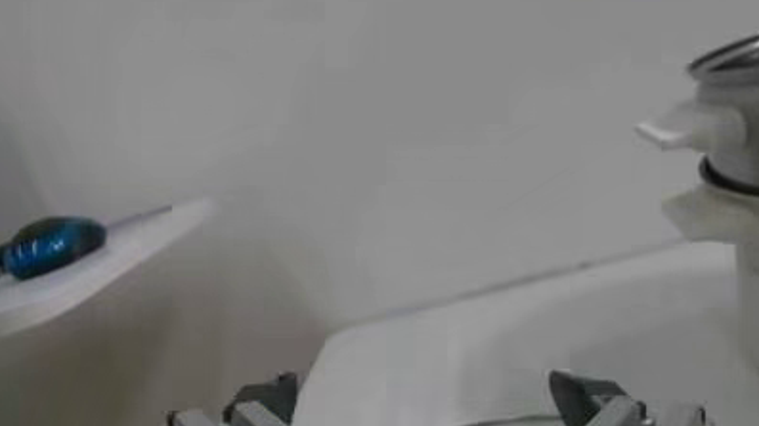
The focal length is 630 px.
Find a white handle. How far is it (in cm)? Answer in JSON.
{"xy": [702, 127], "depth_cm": 36.6}
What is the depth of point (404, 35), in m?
0.692
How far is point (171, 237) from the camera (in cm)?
54.9
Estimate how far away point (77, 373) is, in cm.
84.3
